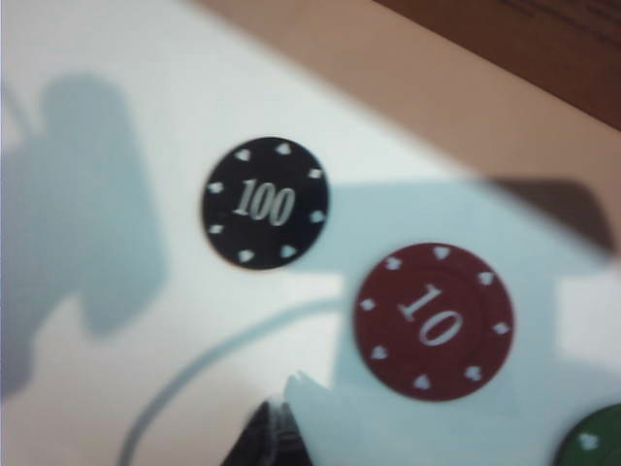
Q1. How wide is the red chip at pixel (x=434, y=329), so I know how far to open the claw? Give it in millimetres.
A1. I'd estimate 38 millimetres.

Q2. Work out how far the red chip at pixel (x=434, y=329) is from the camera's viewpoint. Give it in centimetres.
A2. Somewhere near 11.0 centimetres.

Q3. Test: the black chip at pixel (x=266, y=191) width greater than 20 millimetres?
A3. yes

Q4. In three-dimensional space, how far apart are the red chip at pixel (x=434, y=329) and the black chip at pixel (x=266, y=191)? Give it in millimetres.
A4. 59 millimetres

